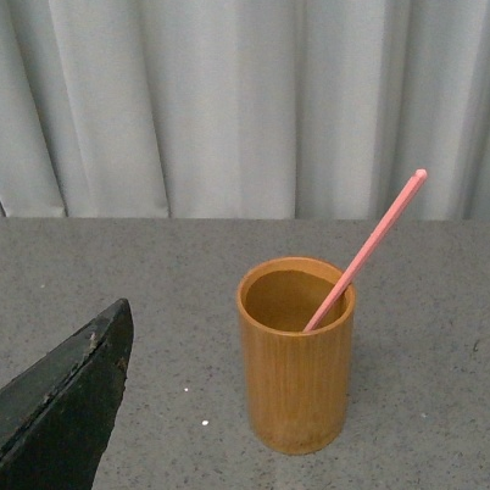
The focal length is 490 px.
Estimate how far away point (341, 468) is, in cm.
35.7
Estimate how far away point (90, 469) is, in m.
0.08
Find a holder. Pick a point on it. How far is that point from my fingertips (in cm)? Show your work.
Where the fingertips would meet: at (321, 312), depth ≈ 10.0 cm
Holder: at (298, 355), depth ≈ 31.2 cm
Forward = object depth - fingertip depth = 31.2 - 10.0 = 21.2 cm
Right of the fingertips ≈ 0.2 cm
Down from the fingertips ≈ 7.5 cm
Distance = √(forward² + right² + down²) = √(21.2² + 0.2² + 7.5²) = 22.5 cm
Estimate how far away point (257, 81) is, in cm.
55.4
